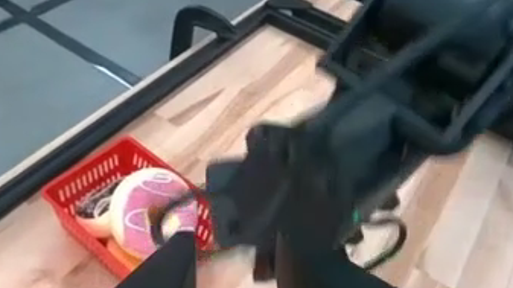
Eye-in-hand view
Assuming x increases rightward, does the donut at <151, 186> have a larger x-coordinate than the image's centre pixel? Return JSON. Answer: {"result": "no"}
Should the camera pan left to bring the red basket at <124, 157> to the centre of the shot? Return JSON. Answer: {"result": "yes"}
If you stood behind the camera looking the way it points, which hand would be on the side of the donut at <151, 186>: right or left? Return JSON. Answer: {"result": "left"}
